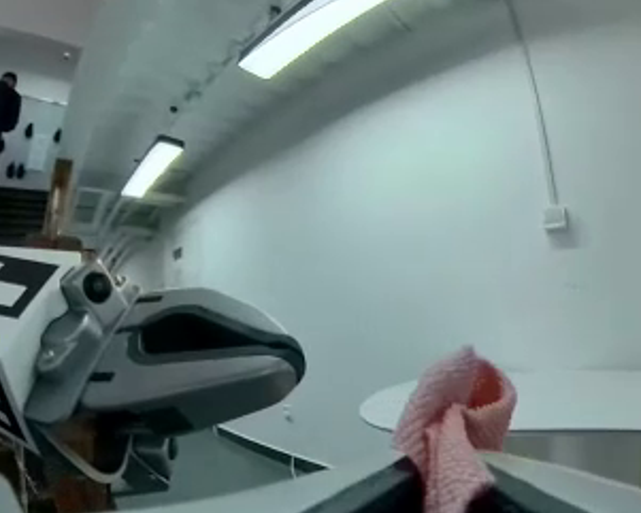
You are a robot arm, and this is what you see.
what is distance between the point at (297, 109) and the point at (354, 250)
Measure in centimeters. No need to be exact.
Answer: 113
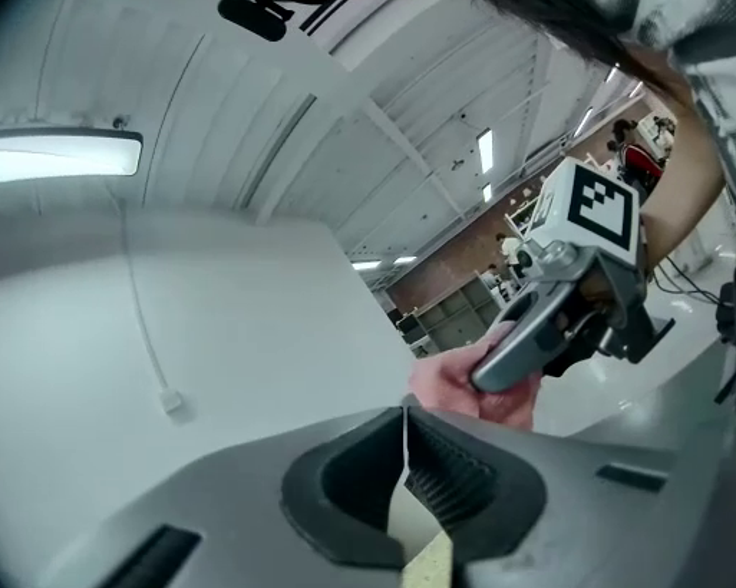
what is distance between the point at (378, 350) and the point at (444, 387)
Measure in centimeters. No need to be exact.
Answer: 186
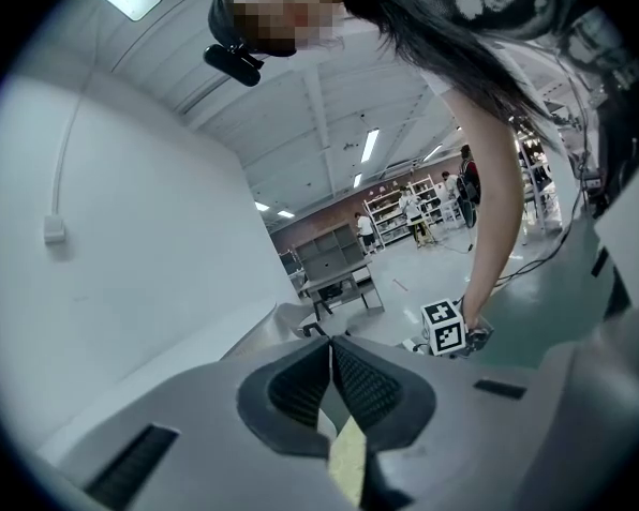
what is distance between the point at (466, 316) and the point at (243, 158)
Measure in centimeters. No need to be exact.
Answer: 292
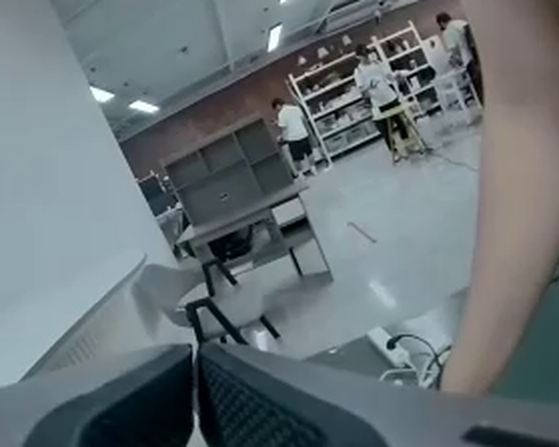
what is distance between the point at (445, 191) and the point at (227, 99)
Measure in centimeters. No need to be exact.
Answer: 308
